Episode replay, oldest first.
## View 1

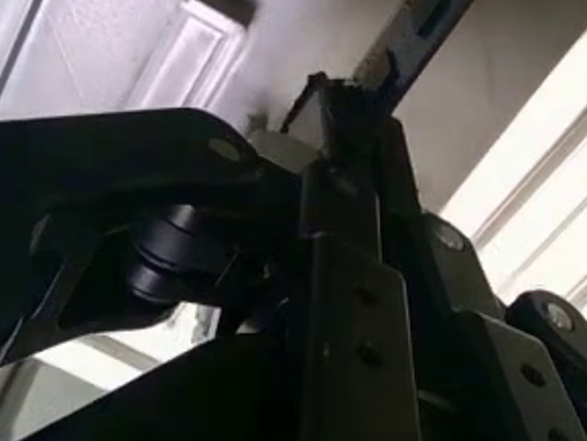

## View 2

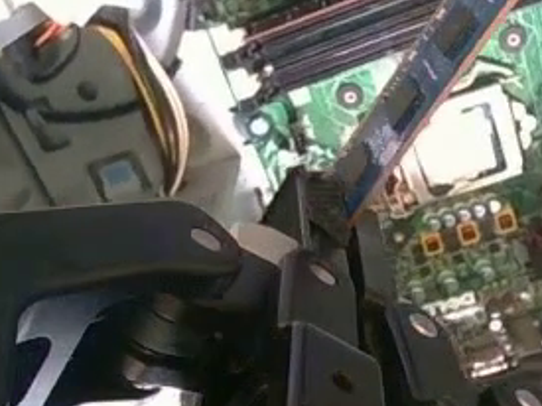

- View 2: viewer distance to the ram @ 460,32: 14.5 centimetres.
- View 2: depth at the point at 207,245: 11.3 centimetres.
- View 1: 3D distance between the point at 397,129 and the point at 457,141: 7.1 centimetres.
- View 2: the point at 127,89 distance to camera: 36.9 centimetres.
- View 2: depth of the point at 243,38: 32.8 centimetres.
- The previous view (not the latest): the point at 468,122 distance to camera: 20.9 centimetres.
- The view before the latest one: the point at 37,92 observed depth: 20.8 centimetres.
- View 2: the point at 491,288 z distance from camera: 39.4 centimetres.
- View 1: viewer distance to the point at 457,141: 21.2 centimetres.
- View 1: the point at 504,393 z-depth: 8.5 centimetres.
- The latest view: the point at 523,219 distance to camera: 37.6 centimetres.
